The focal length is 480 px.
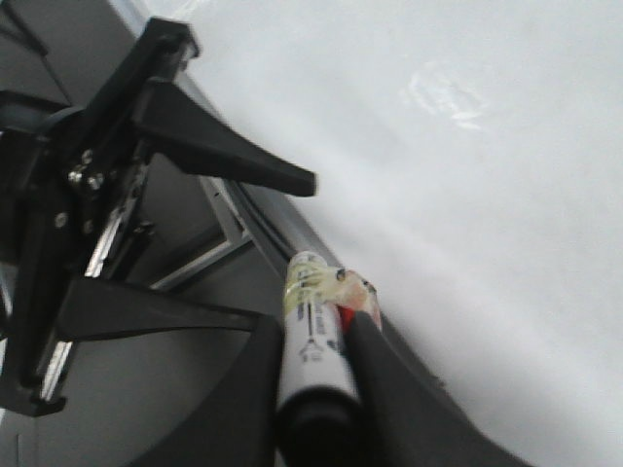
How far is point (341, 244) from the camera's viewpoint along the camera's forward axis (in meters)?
0.280

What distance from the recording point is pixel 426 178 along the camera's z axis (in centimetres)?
24.0

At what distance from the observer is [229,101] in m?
0.357

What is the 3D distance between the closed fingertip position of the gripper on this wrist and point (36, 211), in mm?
110

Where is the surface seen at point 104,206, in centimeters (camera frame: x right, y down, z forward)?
(-8.5, -0.7, 19.4)

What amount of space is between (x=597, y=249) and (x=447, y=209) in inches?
2.60

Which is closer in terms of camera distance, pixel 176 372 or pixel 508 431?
pixel 508 431

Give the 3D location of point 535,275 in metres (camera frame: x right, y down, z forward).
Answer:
(0.094, 0.022, 0.205)

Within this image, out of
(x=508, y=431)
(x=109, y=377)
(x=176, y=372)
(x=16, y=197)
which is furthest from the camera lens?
(x=176, y=372)

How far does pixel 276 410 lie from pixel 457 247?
0.549 feet

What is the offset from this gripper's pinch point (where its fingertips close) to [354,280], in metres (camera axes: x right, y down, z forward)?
(0.010, -0.017, 0.008)

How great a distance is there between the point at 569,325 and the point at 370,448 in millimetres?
154

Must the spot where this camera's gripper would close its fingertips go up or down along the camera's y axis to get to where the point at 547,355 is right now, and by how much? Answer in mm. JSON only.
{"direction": "down", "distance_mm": 24}

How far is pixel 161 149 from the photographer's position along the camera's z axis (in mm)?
199

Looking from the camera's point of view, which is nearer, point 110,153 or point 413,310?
point 110,153

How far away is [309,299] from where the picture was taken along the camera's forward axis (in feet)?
0.378

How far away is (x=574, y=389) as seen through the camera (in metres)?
0.194

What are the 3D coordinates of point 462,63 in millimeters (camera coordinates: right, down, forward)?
(70, -76, 227)

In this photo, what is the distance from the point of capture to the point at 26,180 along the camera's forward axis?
156 millimetres

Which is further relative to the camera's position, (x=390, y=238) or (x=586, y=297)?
(x=390, y=238)

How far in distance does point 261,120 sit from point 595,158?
20.9 cm

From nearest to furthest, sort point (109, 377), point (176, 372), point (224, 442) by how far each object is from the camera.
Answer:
point (224, 442) → point (109, 377) → point (176, 372)

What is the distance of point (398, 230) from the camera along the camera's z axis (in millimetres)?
252

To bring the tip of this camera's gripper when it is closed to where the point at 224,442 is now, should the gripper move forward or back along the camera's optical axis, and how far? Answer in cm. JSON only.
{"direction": "back", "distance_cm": 5.3}

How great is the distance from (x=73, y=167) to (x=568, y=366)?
0.677 feet

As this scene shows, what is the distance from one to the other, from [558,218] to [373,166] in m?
0.098

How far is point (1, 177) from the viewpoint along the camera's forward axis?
15.7 cm
